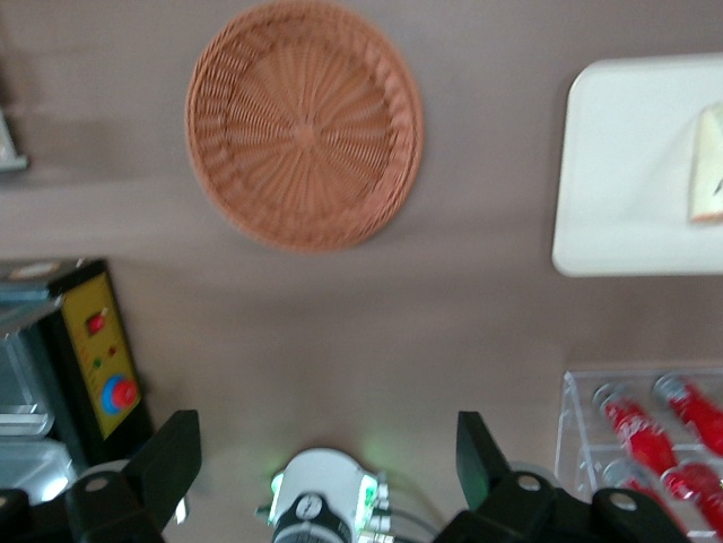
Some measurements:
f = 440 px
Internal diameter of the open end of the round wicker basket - 274mm
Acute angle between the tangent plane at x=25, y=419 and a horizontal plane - 3°
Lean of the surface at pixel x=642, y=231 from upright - 89°
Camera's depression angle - 70°
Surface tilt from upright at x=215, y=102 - 37°
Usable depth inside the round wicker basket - 39mm
